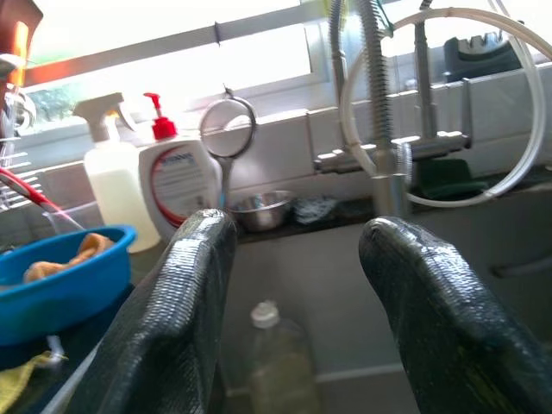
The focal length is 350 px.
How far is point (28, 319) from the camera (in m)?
0.263
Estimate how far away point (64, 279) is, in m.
0.266
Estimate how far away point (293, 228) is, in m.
0.414
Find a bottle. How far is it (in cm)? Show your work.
Pixel: (274, 363)
Edges: (247, 360), (311, 355)
Size in the image = sqrt((311 - 247)^2 + (360 - 355)^2) = 64 px
Real size: about 7.8 cm
Depth = focal length * real size / size in the image = 350 * 7.8 / 64 = 42.7 cm
